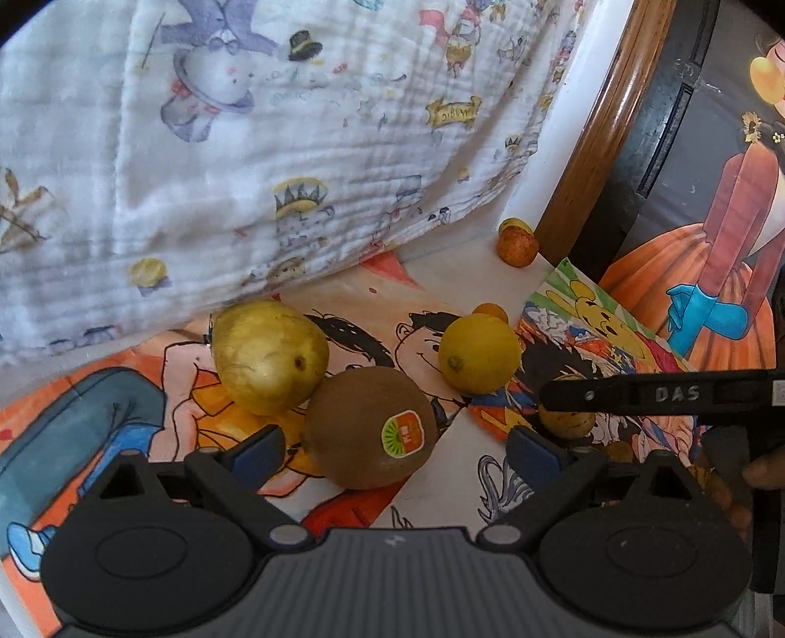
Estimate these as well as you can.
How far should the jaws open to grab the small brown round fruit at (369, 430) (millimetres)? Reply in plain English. The small brown round fruit at (369, 430) is roughly 57 mm across.
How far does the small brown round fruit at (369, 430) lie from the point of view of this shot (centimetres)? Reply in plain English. The z-distance from the camera to the small brown round fruit at (369, 430) is 13.6 cm.
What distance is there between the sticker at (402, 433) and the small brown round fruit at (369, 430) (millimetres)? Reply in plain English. The segment joining the sticker at (402, 433) and the small brown round fruit at (369, 430) has a length of 13 mm.
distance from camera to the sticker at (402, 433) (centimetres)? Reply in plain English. The sticker at (402, 433) has a depth from the camera of 14.1 cm.
